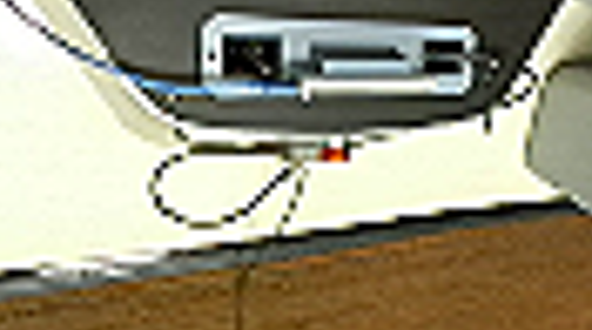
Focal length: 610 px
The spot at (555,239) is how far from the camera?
About 113.5 cm from the camera.

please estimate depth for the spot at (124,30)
I'd say 40.6 cm.

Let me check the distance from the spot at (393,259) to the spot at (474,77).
I'd say 54.9 cm.

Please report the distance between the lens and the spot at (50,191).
Depth: 79.2 cm.

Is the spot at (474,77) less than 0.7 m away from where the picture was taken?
Yes.

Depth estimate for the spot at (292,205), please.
I'd estimate 90.4 cm.

